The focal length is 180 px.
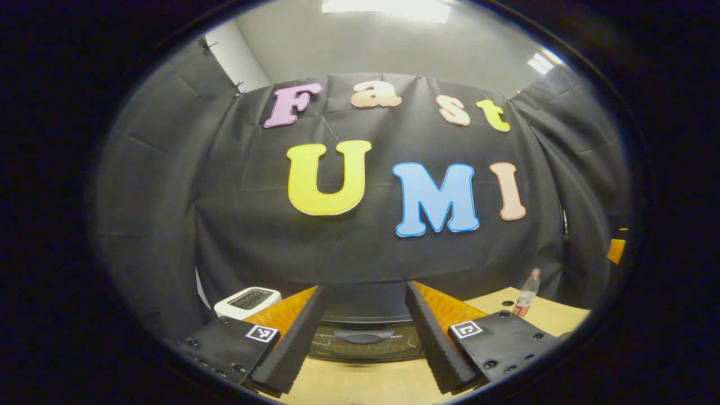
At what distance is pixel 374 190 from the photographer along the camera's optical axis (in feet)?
2.188

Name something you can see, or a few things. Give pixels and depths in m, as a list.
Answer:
- black oven (363,337): 0.252 m
- white toaster (248,299): 0.374 m

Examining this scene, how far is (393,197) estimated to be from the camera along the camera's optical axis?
661 mm

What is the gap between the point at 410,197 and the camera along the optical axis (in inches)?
25.99

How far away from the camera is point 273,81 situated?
1843 millimetres

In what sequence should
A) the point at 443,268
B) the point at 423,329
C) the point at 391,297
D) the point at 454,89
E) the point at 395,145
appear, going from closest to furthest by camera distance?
1. the point at 423,329
2. the point at 391,297
3. the point at 443,268
4. the point at 395,145
5. the point at 454,89

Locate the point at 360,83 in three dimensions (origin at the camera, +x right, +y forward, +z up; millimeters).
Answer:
(4, 840, 829)

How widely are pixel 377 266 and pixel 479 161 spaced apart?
2.324 ft

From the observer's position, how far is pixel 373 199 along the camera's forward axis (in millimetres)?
660

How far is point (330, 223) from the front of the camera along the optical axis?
64.1 centimetres

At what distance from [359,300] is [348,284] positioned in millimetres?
129

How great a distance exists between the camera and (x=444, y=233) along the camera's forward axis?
0.633 meters

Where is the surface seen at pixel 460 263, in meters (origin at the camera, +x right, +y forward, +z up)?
(0.402, 0.604, -0.261)

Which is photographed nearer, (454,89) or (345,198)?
(345,198)

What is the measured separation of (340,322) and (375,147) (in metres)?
0.694

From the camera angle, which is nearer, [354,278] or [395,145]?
[354,278]

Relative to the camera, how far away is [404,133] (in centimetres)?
72.6

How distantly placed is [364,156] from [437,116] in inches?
19.08
